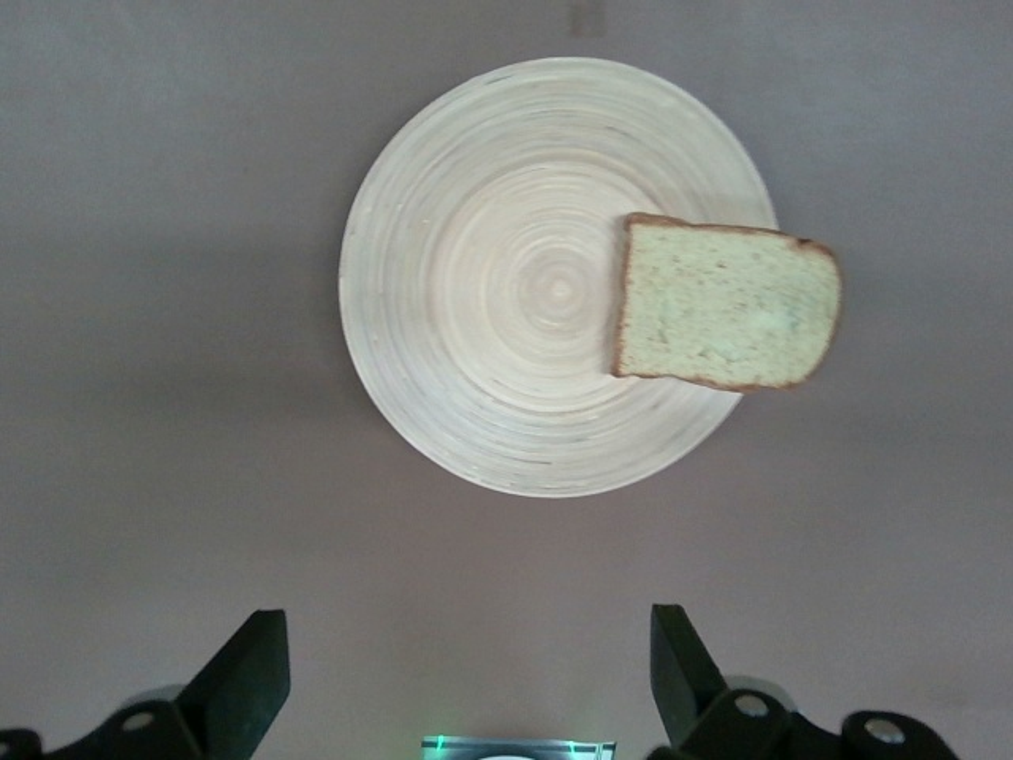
Find the light-wood plate. Give the pixel, then the depth in cm. (x=493, y=317), 45.6 centimeters
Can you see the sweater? nope
